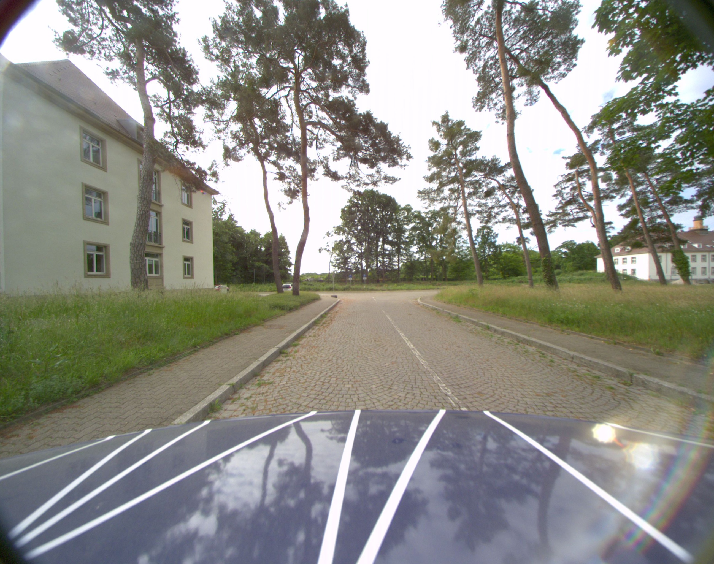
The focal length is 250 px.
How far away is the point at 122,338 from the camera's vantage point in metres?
4.79

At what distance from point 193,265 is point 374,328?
23.5 metres

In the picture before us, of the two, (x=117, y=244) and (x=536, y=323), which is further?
(x=117, y=244)

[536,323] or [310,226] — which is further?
[310,226]

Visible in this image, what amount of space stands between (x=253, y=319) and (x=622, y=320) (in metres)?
11.1

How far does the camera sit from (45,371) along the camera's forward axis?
3.65m

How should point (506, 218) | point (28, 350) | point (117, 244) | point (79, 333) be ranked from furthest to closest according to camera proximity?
point (506, 218) > point (117, 244) > point (79, 333) > point (28, 350)

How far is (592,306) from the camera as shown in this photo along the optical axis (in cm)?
979

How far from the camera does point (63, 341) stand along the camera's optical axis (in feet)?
13.4

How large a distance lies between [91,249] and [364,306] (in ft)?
67.4

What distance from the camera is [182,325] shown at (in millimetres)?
6320

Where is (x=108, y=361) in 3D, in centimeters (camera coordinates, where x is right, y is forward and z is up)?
(-397, 399, -122)

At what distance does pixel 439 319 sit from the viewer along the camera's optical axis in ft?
37.0

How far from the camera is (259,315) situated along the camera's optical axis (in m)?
9.98

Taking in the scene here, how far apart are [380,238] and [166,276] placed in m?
59.5

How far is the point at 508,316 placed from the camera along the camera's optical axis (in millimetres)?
9585

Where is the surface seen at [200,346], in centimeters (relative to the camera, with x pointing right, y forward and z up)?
(-356, 568, -139)

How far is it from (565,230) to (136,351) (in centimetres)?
5108

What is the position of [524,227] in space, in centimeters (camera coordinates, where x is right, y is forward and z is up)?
(1880, 2845, 655)

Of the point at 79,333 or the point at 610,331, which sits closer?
the point at 79,333

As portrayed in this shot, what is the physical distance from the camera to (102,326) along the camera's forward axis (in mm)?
5066

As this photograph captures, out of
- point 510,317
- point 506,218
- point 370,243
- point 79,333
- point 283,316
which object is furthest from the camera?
point 370,243

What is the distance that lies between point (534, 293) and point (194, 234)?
94.1 feet
